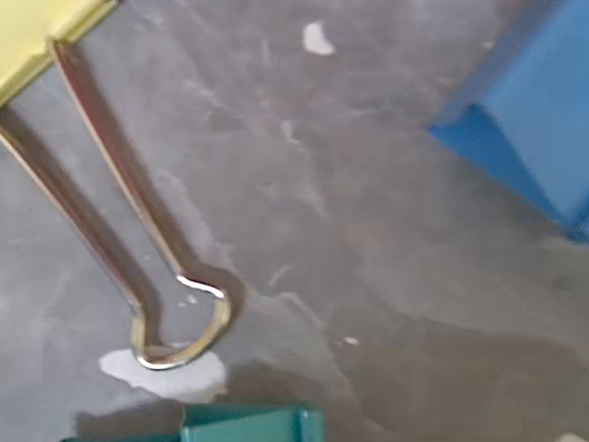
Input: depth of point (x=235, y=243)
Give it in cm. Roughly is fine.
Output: 11cm or so.
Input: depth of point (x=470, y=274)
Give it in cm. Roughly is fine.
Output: 11cm or so.
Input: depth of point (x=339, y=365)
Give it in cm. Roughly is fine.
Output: 11cm or so.
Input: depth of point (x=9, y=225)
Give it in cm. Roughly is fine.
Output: 11cm or so.
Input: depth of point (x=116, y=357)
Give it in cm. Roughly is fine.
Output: 11cm or so.
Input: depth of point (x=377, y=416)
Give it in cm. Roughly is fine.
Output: 11cm or so.
